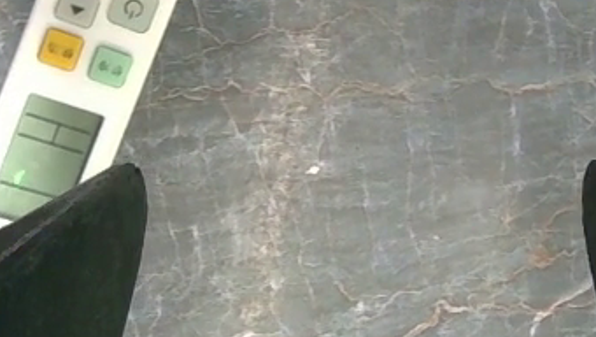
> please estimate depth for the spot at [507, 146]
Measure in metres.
Maybe 0.29 metres.
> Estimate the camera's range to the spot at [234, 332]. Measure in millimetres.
Roughly 279 millimetres.
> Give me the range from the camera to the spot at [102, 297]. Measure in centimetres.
Looks like 13 centimetres.
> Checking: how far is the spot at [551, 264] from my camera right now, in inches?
Approximately 12 inches.
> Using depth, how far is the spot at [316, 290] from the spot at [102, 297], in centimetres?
About 16 centimetres, straight-line.
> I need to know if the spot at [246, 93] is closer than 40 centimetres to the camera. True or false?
true
